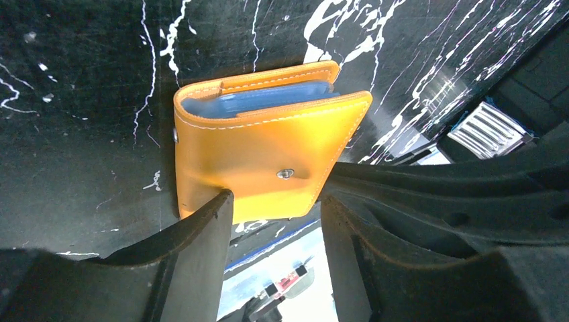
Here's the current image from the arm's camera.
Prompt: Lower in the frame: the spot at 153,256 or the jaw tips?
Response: In the frame, the spot at 153,256 appears lower than the jaw tips.

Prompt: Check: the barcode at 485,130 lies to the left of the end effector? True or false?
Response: False

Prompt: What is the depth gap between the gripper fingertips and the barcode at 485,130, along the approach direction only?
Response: The barcode at 485,130 is 8 in ahead.

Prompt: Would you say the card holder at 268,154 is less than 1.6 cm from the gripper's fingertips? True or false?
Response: False

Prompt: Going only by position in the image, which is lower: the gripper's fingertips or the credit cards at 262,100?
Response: The gripper's fingertips are lower in the image.

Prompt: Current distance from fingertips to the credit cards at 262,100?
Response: It's 2 in.

